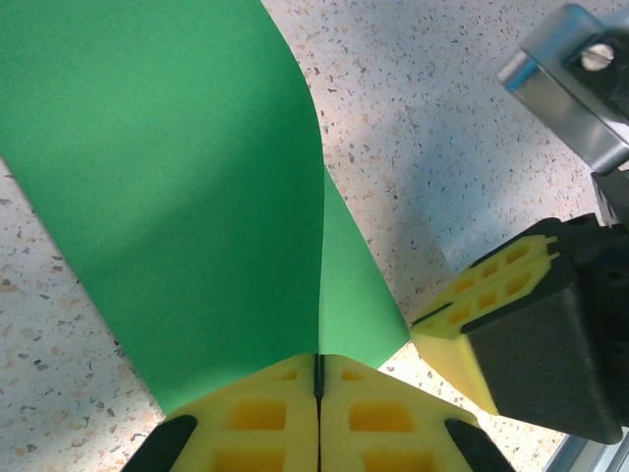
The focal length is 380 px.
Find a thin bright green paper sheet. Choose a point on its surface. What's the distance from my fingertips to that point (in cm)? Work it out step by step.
Where the fingertips would meet: pixel (319, 376), depth ≈ 9.3 cm
Thin bright green paper sheet: pixel (160, 138), depth ≈ 13.0 cm
Forward = object depth − fingertip depth = 13.0 − 9.3 = 3.7 cm
Right of the fingertips ≈ -5.4 cm
Down from the fingertips ≈ -6.7 cm
Total distance = √(forward² + right² + down²) = √(3.7² + (-5.4)² + (-6.7)²) = 9.4 cm
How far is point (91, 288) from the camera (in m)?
0.12
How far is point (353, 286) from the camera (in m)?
0.16
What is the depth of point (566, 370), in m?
0.11
